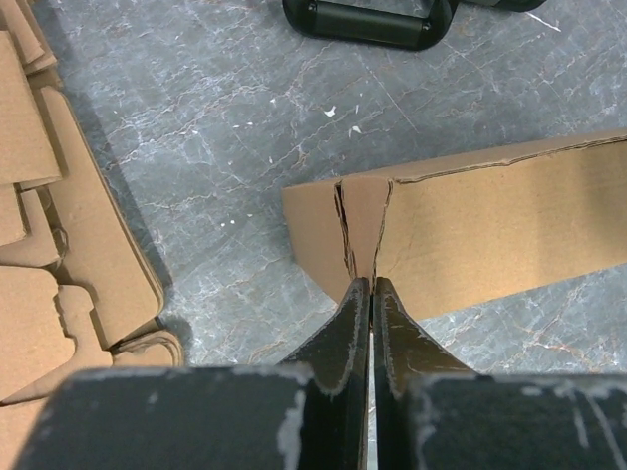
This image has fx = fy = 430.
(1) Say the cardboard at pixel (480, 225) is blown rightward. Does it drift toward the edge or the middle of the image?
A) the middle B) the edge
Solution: B
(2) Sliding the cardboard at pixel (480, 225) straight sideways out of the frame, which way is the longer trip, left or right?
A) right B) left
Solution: B
